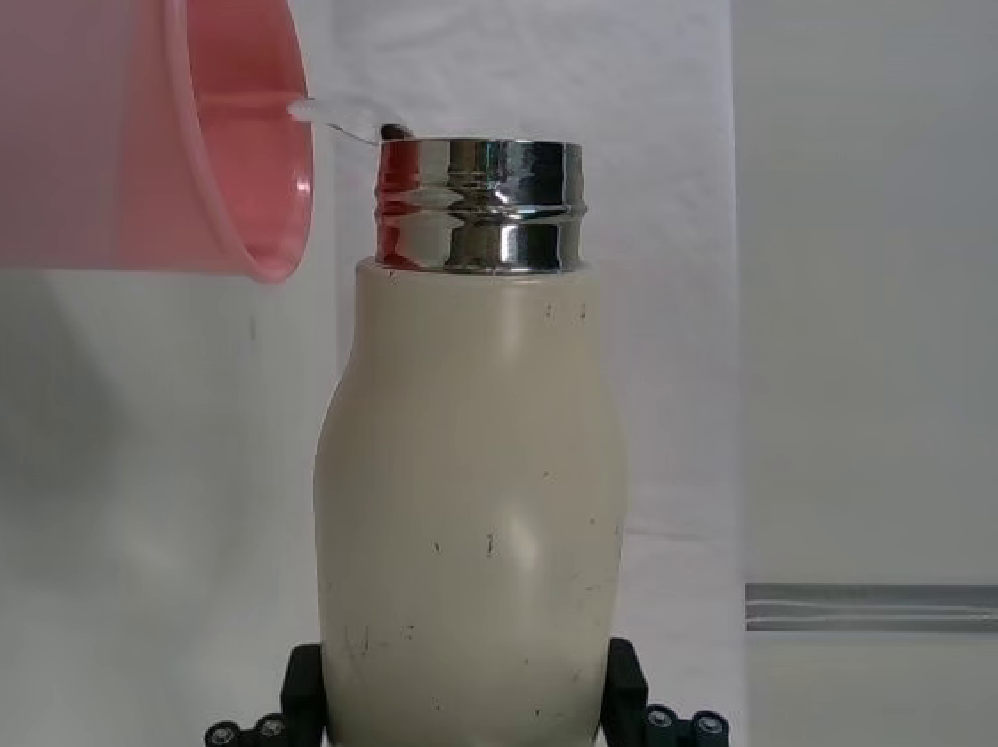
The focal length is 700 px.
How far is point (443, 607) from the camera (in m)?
0.136
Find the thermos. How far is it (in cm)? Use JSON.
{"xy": [470, 532], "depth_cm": 13.0}
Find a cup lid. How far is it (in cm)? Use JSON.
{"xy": [89, 134], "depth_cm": 11.2}
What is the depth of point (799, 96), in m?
0.755
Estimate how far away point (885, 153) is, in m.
0.743
